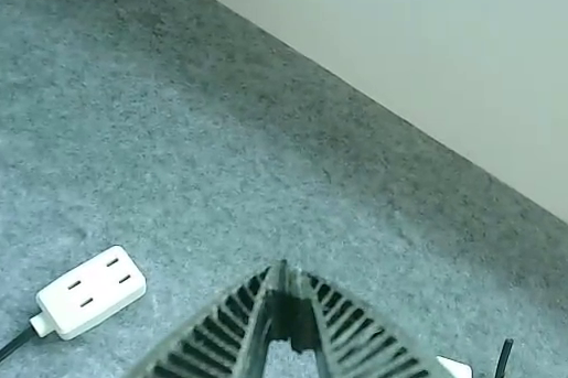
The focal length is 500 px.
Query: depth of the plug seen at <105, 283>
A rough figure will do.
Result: ~27 centimeters
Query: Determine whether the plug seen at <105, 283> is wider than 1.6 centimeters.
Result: yes
